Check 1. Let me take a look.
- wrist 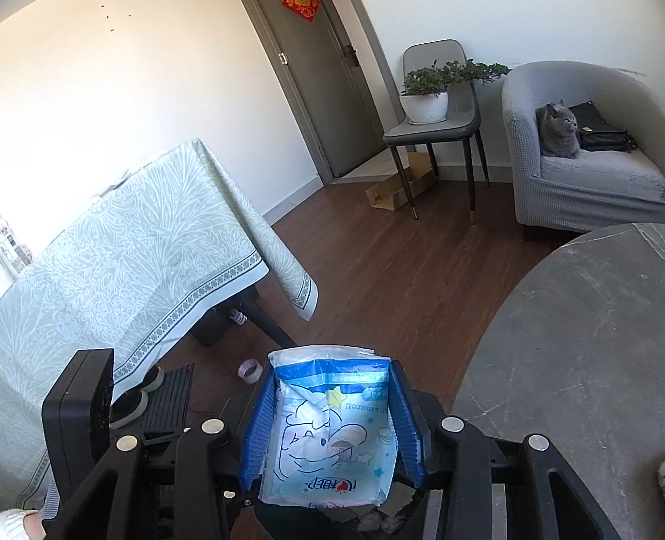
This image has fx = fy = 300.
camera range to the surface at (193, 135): 62.0 in
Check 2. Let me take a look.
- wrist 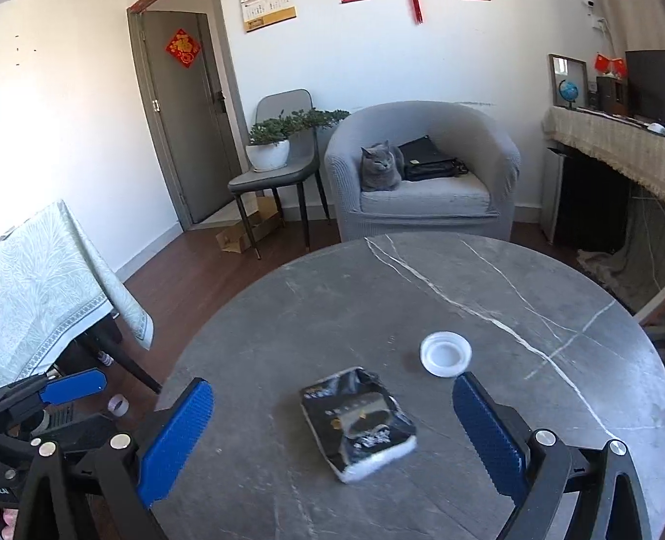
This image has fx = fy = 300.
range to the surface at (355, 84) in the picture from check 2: 53.8 in
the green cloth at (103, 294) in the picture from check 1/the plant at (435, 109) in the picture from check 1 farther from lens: the plant
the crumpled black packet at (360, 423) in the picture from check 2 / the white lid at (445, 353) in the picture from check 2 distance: 4.1 in
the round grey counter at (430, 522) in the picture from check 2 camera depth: 4.6 in
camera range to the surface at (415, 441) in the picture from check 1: 2.8 in
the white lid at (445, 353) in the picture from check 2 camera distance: 8.8 in
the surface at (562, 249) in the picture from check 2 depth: 46.8 in
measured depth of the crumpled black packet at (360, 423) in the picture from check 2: 6.0 in
